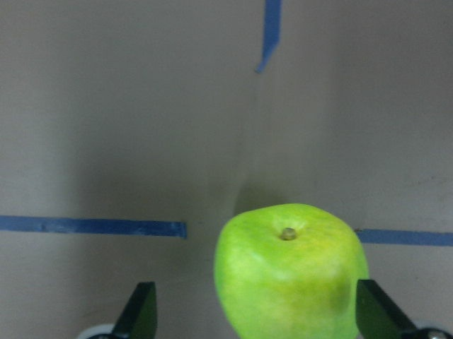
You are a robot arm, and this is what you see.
Checking alignment with the green apple: does the arm go left or right?

right

